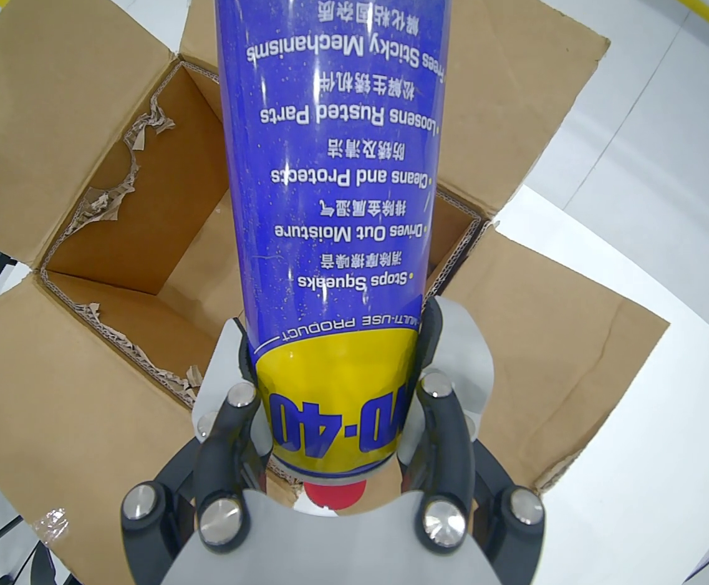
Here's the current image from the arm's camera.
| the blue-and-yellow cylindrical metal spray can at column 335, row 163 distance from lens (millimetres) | 69 |
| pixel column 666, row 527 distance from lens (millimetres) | 313 |
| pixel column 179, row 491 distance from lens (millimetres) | 73 |
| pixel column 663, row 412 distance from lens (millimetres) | 331 |
